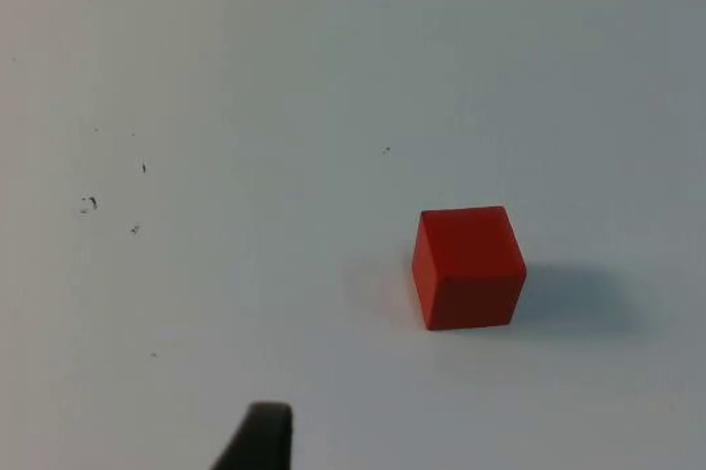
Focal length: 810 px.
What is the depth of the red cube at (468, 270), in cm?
46.7
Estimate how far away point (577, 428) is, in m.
0.435
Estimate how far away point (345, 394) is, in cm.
44.3
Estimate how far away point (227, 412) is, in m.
0.433
